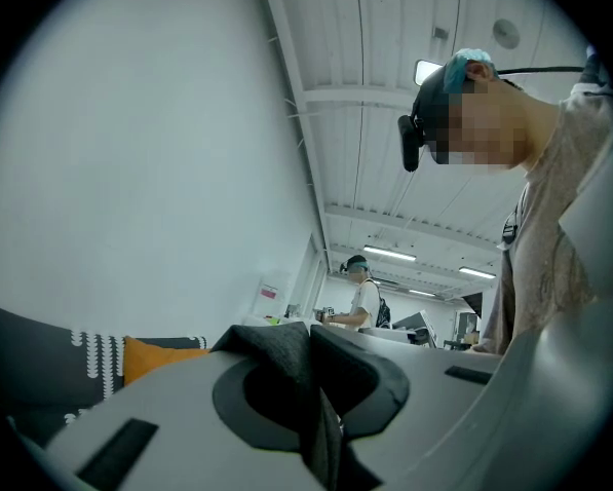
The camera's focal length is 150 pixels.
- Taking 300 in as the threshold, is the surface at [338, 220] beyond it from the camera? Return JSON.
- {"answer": false}
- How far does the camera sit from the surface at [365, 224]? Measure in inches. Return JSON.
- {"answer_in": 123.3}
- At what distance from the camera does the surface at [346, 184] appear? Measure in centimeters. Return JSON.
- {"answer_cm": 229.4}
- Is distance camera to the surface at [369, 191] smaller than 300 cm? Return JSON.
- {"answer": true}
